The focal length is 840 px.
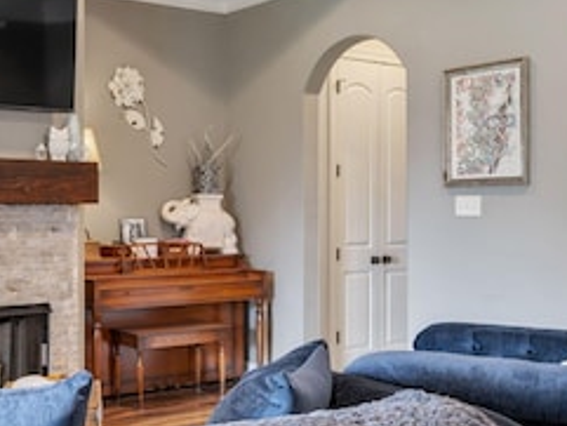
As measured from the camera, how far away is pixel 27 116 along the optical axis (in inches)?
181

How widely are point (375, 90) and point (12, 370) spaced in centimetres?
339

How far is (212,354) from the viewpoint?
5.87m

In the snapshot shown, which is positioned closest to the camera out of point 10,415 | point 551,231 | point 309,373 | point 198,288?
point 10,415

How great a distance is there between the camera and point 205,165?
5976mm

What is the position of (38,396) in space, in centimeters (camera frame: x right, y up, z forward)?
(-51, -38, 169)

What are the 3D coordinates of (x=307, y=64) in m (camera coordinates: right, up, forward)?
(0.13, 0.97, 5.61)

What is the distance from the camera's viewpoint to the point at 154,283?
17.3 ft

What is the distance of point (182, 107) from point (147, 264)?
1.27 metres

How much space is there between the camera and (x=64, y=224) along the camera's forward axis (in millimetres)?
4653

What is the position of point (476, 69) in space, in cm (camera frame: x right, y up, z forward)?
(99, 76, 466)

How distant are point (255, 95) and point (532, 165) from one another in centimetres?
217

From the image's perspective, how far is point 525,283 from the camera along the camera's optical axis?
4.49 meters

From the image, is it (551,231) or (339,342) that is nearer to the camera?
(551,231)

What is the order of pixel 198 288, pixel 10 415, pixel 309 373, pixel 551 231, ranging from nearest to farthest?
pixel 10 415, pixel 309 373, pixel 551 231, pixel 198 288

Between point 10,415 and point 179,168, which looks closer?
point 10,415

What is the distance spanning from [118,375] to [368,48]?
299 cm

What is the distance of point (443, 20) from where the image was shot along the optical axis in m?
4.84

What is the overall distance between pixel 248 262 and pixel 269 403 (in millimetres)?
4249

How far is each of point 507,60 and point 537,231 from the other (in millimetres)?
890

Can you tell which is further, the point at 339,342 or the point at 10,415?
the point at 339,342

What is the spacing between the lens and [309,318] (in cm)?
570

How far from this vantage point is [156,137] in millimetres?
5815
